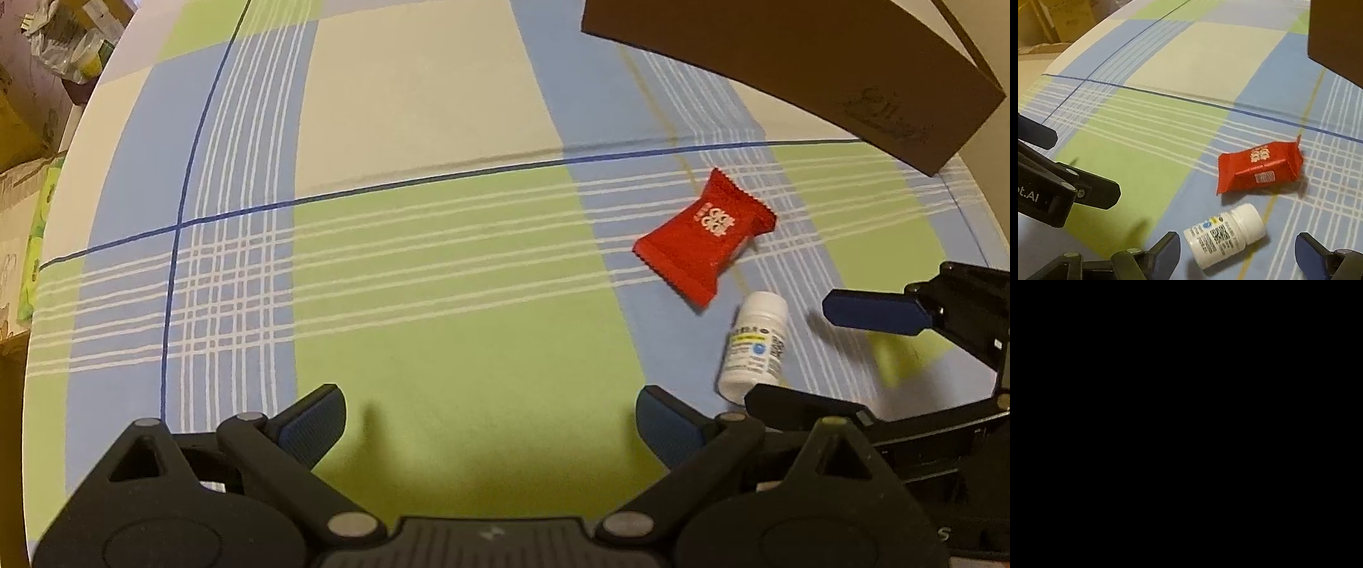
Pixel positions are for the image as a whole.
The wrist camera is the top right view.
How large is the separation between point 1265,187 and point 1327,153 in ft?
0.201

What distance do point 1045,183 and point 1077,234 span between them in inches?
4.96

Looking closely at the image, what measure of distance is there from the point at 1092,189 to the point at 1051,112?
0.760ft

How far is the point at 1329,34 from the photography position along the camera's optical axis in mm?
261

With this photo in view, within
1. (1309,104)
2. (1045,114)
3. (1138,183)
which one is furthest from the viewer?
(1045,114)

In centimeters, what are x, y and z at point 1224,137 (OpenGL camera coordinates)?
(3.0, 0.2, -24.9)

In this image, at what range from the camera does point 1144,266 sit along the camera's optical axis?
0.311 ft

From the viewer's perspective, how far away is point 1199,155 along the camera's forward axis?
0.241 meters

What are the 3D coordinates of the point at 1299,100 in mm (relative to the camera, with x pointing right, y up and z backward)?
(105, 40, -263)

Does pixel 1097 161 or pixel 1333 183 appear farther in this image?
pixel 1097 161

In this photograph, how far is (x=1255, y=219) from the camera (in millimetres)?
165

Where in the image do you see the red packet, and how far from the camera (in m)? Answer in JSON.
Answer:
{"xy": [1260, 165], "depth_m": 0.190}

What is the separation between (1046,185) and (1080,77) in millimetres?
315

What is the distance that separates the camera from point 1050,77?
0.412 metres

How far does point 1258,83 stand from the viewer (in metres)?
0.292

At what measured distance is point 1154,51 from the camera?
0.382 meters

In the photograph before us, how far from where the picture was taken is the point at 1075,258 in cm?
8.4

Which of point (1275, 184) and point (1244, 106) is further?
point (1244, 106)
